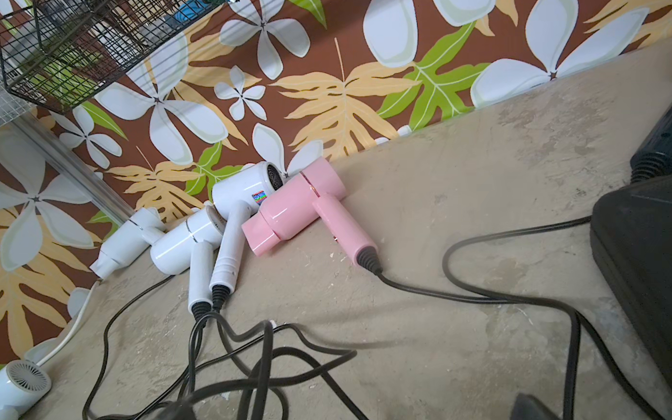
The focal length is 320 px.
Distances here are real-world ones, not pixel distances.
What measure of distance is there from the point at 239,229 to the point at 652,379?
1.613 feet

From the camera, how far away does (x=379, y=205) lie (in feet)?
1.47

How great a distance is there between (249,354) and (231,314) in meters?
0.08

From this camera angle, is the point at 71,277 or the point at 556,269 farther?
the point at 71,277

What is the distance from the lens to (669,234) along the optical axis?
0.18m

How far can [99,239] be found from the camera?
0.83 metres

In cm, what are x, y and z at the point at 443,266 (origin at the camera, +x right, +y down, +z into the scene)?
(10.9, 5.4, 31.8)

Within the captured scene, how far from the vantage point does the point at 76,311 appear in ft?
2.46

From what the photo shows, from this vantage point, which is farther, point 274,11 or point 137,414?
point 274,11

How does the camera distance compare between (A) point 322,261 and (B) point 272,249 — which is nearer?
(A) point 322,261

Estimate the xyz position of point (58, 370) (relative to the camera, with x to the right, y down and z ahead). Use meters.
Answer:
(-0.470, 0.256, 0.558)

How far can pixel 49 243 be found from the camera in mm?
741

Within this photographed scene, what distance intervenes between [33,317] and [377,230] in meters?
0.75

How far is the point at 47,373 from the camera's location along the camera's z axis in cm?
56.6

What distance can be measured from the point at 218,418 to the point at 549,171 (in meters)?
0.42

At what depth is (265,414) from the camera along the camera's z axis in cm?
30.1

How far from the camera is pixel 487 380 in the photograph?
0.751 ft
